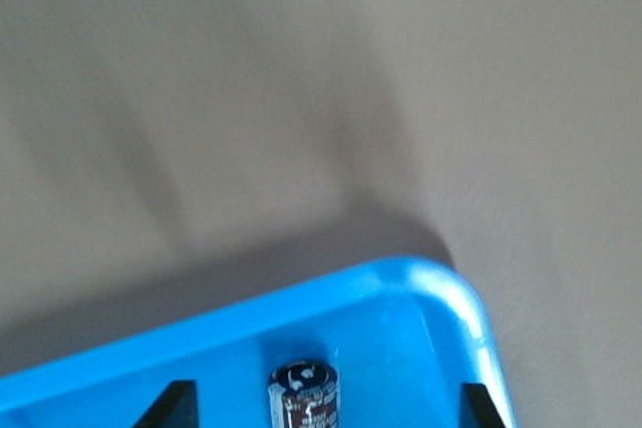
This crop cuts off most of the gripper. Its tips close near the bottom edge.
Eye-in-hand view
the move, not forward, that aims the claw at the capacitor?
1.2 centimetres left and 2.7 centimetres down

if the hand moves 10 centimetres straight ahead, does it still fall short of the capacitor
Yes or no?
No

